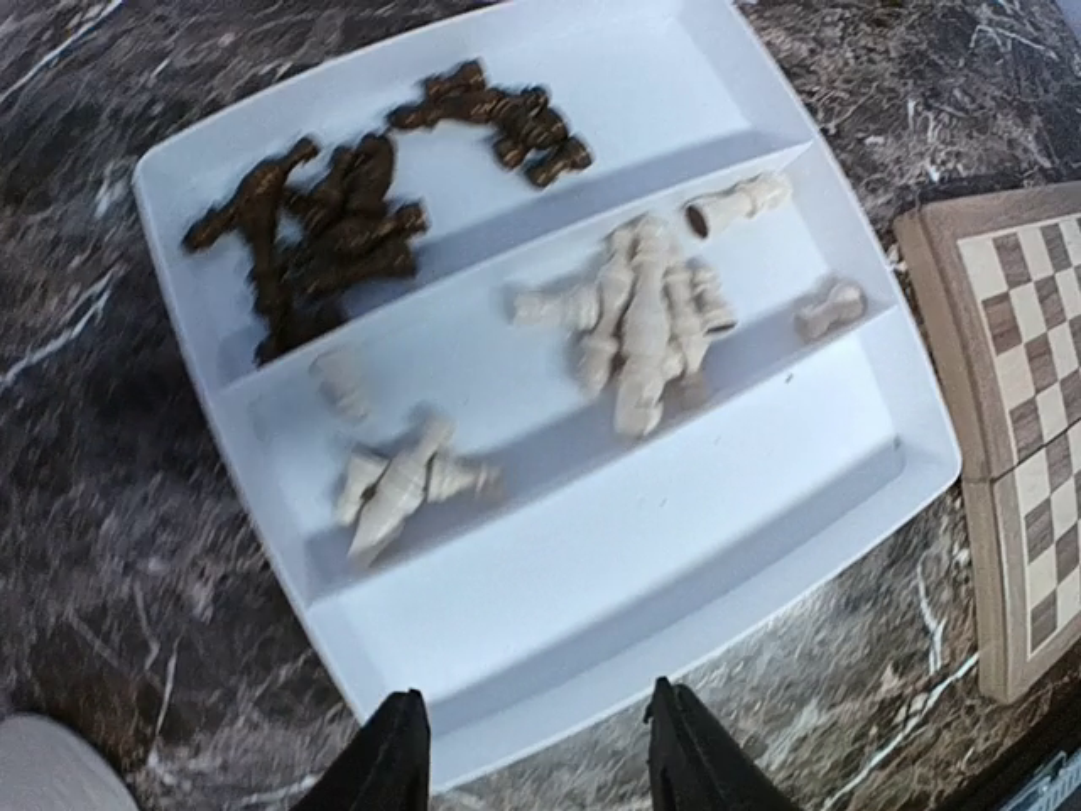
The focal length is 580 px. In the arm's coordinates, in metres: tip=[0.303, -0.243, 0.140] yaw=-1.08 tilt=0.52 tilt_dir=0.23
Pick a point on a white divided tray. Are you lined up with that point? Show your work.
White divided tray: pixel (534, 609)
Where the gripper would land: (490, 575)
Gap right in the image ≈ 0.016 m
Gap up in the image ≈ -0.014 m
Image right, in the arm's axes = (cos(yaw), sin(yaw)) = (cos(-1.08), sin(-1.08)) = (0.471, -0.882)
Image up, in the arm's axes = (-sin(yaw), cos(yaw)) = (0.882, 0.471)
Move = gap right × image right + gap up × image up = 0.016 × (0.471, -0.882) + (-0.014) × (0.882, 0.471) = (-0.005, -0.021) m
Goal = tip + move = (0.303, -0.243) + (-0.005, -0.021) = (0.298, -0.264) m
Length of the move = √((-0.005)² + (-0.021)²) = 0.022 m
Lined up (within 0.02 m)? 0.022 ≥ 0.02, so no
